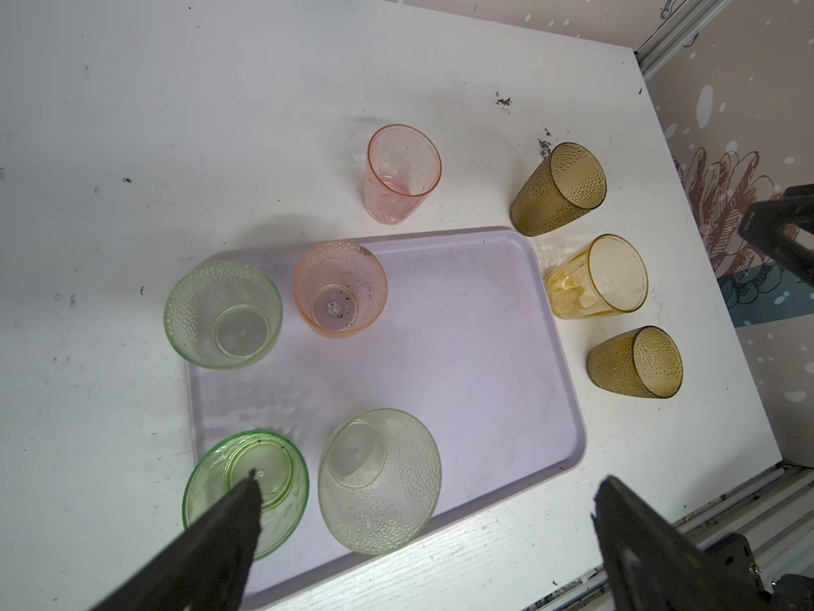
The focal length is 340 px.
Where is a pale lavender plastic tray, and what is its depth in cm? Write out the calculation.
Location: (457, 357)
Opposite edges: (194, 443), (558, 339)
Size in the image = sqrt((558 - 194)^2 + (443 - 339)^2) = 379 px
Physical size ≈ 38.2 cm
Distance from the camera = focal length * physical size / size in the image = 340 * 38.2 / 379 = 34.3 cm
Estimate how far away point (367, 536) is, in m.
0.210
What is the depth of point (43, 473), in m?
0.250
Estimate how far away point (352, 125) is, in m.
0.407
